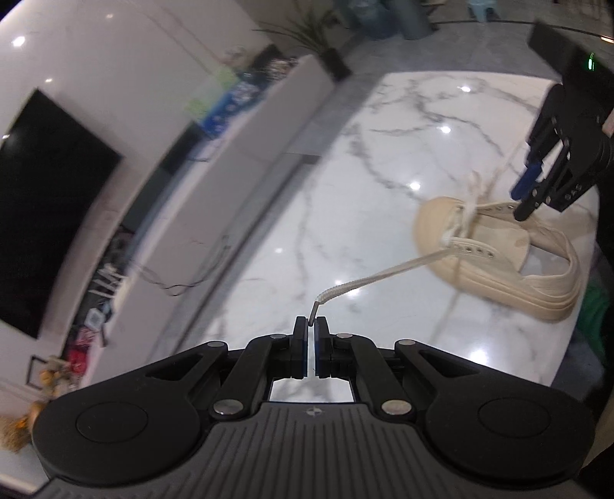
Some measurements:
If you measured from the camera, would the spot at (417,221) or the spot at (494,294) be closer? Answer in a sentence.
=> Between the spot at (417,221) and the spot at (494,294), the lens is nearest to the spot at (494,294).
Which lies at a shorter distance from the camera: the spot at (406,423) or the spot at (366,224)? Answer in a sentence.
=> In the depth comparison of the spot at (406,423) and the spot at (366,224), the closer one is the spot at (406,423).
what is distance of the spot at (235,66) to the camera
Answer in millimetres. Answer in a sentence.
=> Seen from the camera, the spot at (235,66) lies at a depth of 1420 millimeters.
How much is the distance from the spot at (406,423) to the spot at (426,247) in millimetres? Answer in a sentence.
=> The 3D distance between the spot at (406,423) and the spot at (426,247) comes to 329 millimeters.
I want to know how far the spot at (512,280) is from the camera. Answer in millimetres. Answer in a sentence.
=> Looking through the camera, the spot at (512,280) is about 252 millimeters away.
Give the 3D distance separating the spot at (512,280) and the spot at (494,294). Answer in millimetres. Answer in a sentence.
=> The 3D distance between the spot at (512,280) and the spot at (494,294) comes to 41 millimeters.
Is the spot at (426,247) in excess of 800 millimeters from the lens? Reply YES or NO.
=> NO
